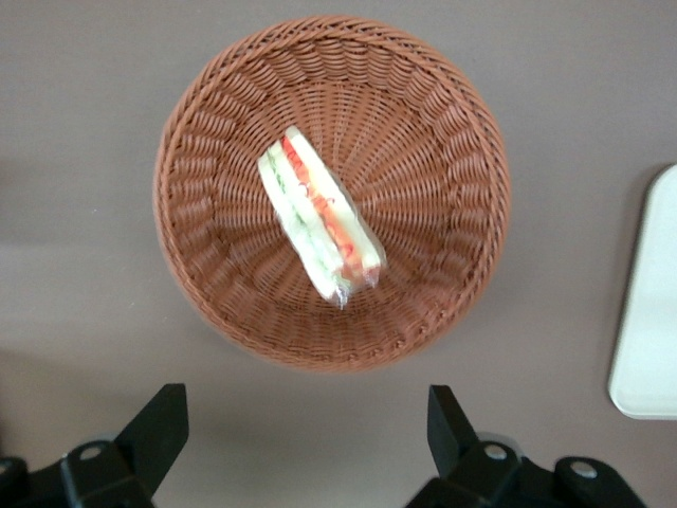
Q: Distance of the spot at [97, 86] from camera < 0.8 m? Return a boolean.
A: true
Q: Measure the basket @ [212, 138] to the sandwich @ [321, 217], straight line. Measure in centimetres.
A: approx. 13.4 cm
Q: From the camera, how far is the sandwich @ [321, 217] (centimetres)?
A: approx. 29.7 cm
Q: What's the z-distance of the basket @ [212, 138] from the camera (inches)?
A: approx. 13.9 in
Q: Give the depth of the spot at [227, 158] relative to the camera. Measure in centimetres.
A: approx. 37.0 cm
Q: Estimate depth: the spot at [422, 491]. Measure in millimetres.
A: approx. 83 mm
